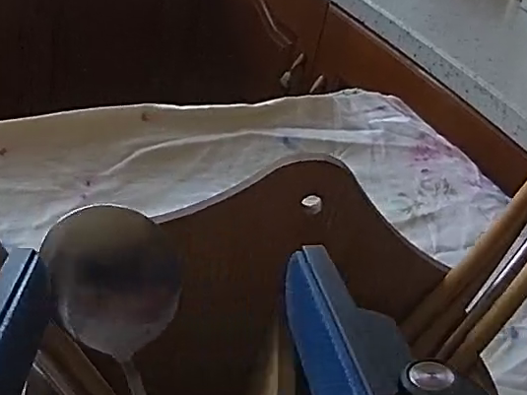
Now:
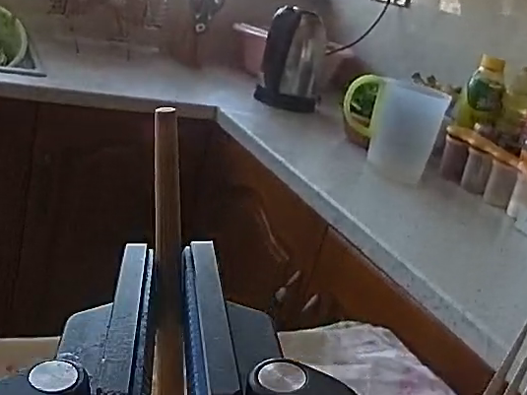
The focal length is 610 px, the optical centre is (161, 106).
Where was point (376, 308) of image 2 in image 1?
[384, 80]
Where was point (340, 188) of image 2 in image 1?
out of view
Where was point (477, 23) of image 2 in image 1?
out of view
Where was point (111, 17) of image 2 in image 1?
out of view
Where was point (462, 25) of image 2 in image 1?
out of view
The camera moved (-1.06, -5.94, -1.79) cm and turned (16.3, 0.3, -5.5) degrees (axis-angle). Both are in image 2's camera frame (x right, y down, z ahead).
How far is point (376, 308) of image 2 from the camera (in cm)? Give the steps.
Match in image 1: (384, 80)
Lens distortion: too large to triangulate
Depth by eye ≈ 70.9 cm
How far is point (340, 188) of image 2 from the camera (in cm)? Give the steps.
Match in image 1: out of view, so can't triangulate
Depth by eye ≈ 88.4 cm
